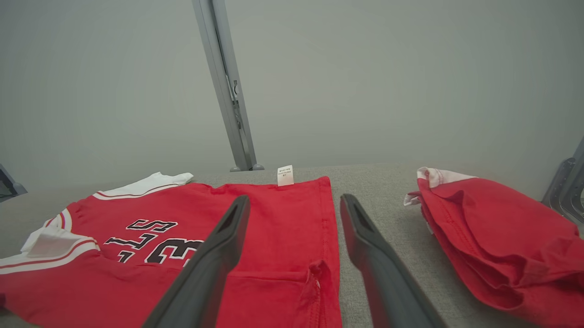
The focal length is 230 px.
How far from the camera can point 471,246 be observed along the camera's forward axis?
0.186m

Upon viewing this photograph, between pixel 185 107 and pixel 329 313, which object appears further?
pixel 185 107

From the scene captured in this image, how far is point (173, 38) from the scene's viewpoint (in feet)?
1.936

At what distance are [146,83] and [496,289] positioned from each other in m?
0.848

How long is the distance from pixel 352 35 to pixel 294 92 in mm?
201

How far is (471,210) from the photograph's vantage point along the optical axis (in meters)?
0.214

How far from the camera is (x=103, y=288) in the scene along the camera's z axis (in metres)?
0.217

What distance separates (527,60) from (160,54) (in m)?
0.965

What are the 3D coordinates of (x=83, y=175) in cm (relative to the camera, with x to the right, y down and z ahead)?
(-80.5, -2.4, 84.7)

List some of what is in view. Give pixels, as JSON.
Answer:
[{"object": "metal frame bracket", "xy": [568, 182]}]

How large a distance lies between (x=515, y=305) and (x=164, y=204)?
410 millimetres

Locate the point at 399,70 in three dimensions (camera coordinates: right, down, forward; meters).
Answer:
(0.283, -0.289, 0.579)

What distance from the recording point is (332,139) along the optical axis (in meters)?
0.693

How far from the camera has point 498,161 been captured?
26.20 inches

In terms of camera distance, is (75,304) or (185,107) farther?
(185,107)

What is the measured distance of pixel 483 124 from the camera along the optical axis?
2.028 feet

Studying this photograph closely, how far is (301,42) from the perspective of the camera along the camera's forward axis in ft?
1.881

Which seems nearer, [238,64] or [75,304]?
[75,304]
